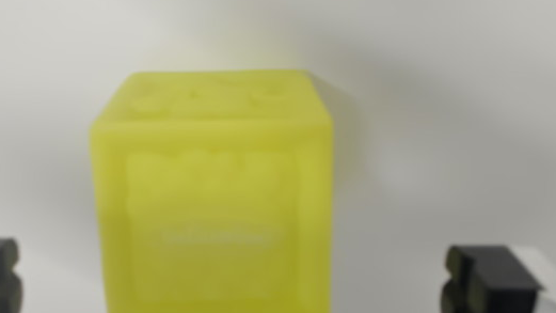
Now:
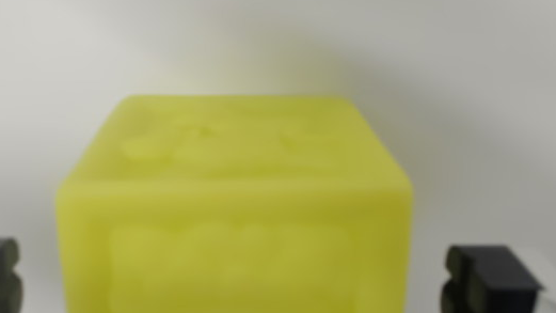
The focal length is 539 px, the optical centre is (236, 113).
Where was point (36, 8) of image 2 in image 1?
[63, 6]
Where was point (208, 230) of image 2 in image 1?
[192, 157]
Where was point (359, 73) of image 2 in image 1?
[311, 53]
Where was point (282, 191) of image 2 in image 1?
[242, 129]
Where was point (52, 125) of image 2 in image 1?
[75, 97]
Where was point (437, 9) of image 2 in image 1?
[369, 3]
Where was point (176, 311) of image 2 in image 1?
[170, 215]
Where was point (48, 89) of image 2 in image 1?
[72, 69]
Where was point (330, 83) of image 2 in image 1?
[289, 62]
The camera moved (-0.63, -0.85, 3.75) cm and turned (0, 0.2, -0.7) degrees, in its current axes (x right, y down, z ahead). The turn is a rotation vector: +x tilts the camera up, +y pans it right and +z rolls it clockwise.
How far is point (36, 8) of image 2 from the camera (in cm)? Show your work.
In image 1: (63, 6)
Lens distortion: small
Corrected for the turn = (63, 6) rotated by (0, -0.2, 0.7) degrees = (62, 4)
Disparity in x = 62 - 36 = 26 px
Pixels from centre = 62 - 236 = -174 px
Depth = (focal length * move right - pixels from centre * move ahead) / disparity = (539 * (-0.63) - (-174) * 3.75) / 26 = (-339.57 - (-652.5)) / 26 = 312.93 / 26 = 12.0 cm
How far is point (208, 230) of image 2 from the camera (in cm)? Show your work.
In image 1: (192, 157)
Lens distortion: small
Corrected for the turn = (192, 157) rotated by (0, -0.2, 0.7) degrees = (190, 156)
Disparity in y = 156 - 230 = -74 px
Pixels from centre = 156 - 113 = 43 px
Depth = (focal length * move down - pixels from centre * move ahead) / disparity = (539 * (-0.85) - 43 * 3.75) / (-74) = (-458.15 - 161.25) / (-74) = -619.4 / (-74) = 8.4 cm
